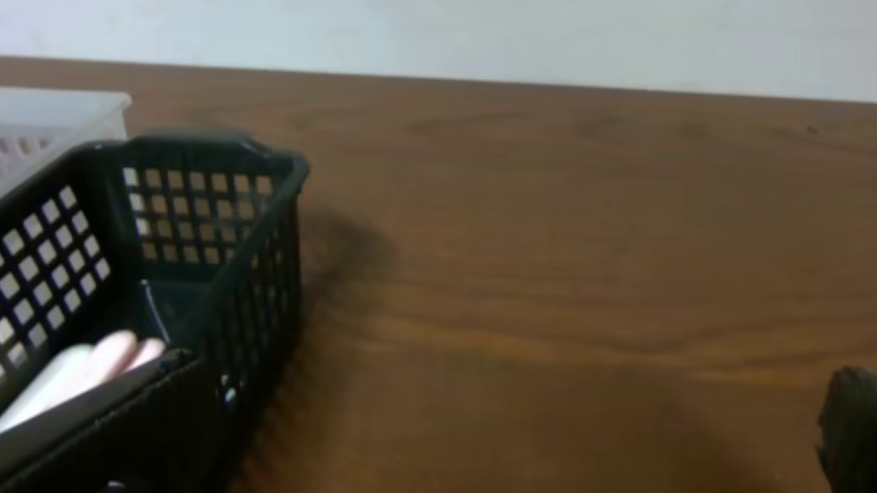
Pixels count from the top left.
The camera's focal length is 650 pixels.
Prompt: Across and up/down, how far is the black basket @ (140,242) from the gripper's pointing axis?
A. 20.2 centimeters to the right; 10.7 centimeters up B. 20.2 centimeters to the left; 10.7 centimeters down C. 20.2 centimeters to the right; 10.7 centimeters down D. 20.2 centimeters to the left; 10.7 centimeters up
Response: B.

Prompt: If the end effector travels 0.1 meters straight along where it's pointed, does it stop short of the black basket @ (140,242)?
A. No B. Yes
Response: B.

